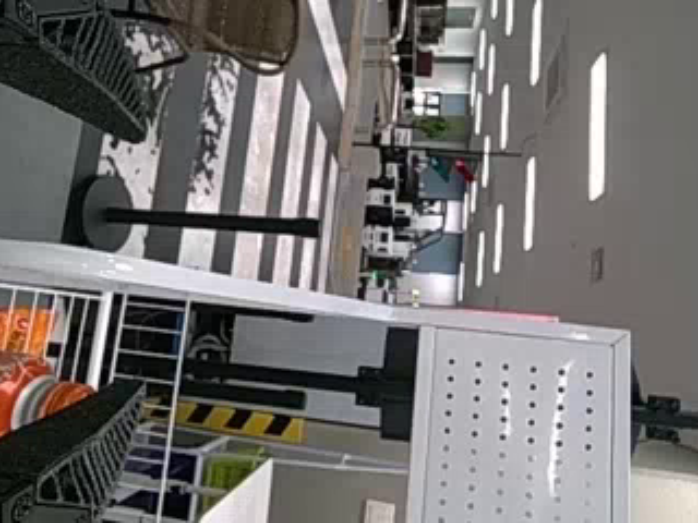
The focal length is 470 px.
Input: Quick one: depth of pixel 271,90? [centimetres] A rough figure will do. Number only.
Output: 377
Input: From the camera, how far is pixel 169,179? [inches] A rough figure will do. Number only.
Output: 93
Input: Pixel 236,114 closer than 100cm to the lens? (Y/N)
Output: N
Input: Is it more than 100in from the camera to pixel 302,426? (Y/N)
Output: N
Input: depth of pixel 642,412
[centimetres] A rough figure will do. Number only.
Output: 122
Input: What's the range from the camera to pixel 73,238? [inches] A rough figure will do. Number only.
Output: 70
